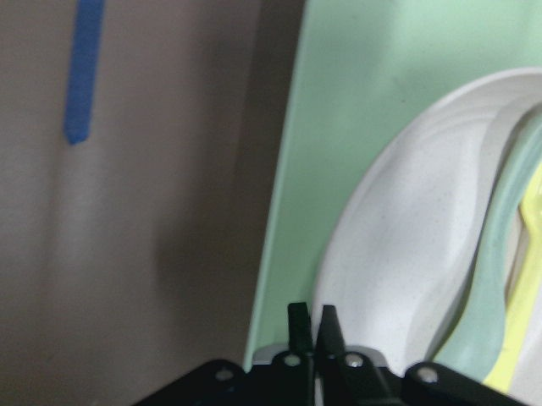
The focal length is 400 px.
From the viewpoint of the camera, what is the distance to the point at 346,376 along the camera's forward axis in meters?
0.10

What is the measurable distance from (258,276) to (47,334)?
4.04 inches

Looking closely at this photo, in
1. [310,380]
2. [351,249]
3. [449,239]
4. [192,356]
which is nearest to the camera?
[310,380]

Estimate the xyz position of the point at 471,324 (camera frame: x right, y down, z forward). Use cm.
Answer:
(9.3, 5.9, 19.0)

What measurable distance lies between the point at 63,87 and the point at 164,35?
0.161 ft

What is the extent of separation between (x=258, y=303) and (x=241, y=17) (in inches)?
5.77

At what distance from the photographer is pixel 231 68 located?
7.51 inches

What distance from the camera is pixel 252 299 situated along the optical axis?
0.21 m

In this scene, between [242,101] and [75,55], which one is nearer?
[75,55]

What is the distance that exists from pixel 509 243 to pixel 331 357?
125 millimetres

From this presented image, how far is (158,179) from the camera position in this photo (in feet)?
0.61

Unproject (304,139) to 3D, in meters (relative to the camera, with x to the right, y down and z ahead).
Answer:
(0.014, -0.033, 0.210)

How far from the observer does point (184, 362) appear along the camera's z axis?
0.20 metres

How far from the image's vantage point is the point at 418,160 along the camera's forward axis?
16.4cm

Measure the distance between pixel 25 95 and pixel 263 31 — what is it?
10.9 centimetres

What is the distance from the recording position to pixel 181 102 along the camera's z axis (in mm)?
185

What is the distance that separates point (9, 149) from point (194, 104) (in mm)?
79

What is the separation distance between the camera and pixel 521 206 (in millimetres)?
187

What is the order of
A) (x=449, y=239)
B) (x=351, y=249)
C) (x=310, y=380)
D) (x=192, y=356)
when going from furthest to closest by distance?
(x=192, y=356), (x=449, y=239), (x=351, y=249), (x=310, y=380)

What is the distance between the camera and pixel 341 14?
20.6cm

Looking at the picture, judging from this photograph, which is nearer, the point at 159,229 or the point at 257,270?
the point at 159,229

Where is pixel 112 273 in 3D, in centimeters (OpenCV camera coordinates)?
(-7.8, 3.3, 18.5)
